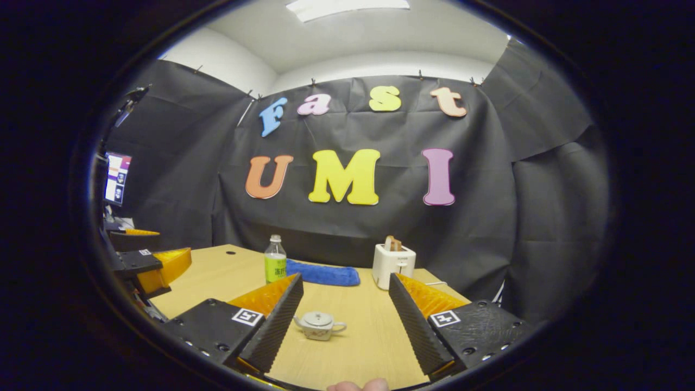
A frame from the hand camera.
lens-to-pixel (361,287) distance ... 56.0 cm
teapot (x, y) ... (318,325)
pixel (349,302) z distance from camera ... 43.5 cm
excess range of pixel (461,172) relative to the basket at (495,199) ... No basket in view
